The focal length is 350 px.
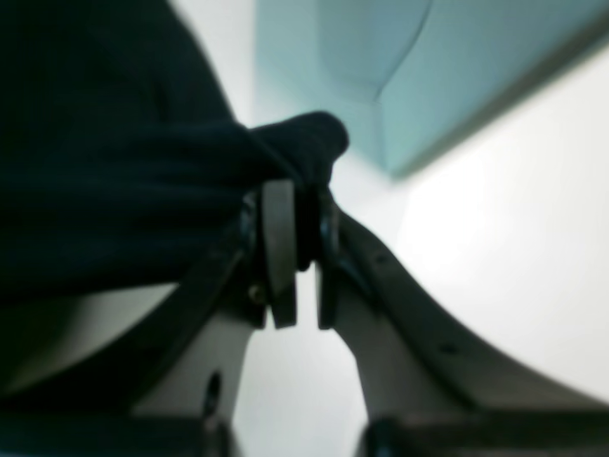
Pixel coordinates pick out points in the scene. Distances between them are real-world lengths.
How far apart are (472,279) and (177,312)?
309 mm

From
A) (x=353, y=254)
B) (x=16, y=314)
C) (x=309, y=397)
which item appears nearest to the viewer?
(x=353, y=254)

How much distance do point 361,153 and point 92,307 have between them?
0.787 feet

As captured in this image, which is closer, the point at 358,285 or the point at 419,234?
the point at 358,285

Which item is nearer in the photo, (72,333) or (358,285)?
(358,285)

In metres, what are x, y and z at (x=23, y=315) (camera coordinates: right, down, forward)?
(-0.158, 0.049, 0.192)

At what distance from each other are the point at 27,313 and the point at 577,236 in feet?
1.580

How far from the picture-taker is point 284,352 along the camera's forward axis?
0.840 ft

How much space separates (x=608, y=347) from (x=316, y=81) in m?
0.389

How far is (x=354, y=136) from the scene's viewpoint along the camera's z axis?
31.9 cm

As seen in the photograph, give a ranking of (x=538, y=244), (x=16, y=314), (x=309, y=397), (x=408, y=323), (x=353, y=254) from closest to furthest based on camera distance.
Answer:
(x=408, y=323) < (x=353, y=254) < (x=16, y=314) < (x=309, y=397) < (x=538, y=244)

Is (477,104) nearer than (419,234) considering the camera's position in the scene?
Yes

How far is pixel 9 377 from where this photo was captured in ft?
0.607

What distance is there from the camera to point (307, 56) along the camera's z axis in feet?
1.081

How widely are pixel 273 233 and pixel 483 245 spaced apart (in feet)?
0.956

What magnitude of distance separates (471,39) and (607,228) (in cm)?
30.4

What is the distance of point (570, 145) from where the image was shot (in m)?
0.401

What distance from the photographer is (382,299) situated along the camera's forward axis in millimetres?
70

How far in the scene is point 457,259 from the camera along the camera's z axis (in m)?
0.319

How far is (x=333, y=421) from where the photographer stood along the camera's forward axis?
0.835ft

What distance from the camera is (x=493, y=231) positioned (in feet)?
1.109

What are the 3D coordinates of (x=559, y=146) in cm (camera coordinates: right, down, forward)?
(28.9, -9.3, 39.6)

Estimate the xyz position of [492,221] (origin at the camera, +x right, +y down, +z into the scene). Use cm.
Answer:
(18.4, -0.6, 34.1)
